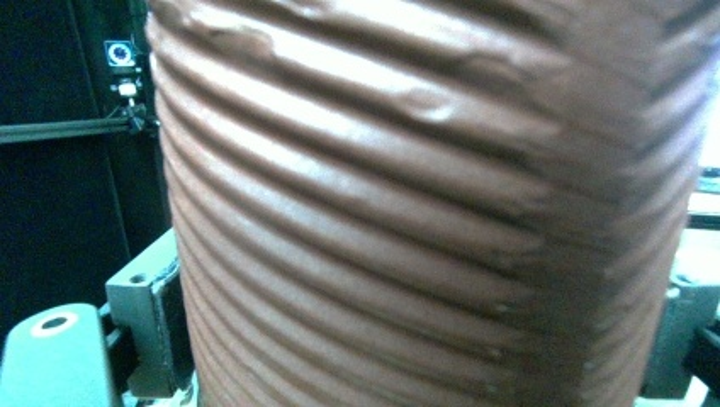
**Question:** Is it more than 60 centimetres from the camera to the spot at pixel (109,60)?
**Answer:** Yes.

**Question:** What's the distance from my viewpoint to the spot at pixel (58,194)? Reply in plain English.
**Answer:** In camera coordinates, the spot at pixel (58,194) has a depth of 98.1 centimetres.

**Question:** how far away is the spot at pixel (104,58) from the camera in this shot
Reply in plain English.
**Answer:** The spot at pixel (104,58) appears at a camera distance of 108.9 centimetres.

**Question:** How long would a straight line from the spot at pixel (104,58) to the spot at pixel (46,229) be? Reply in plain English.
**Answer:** The straight-line distance between the spot at pixel (104,58) and the spot at pixel (46,229) is 52.1 centimetres.

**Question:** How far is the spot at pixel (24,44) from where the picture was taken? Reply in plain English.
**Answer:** The spot at pixel (24,44) sits 90.5 centimetres from the camera.

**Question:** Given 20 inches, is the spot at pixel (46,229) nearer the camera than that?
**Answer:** No.

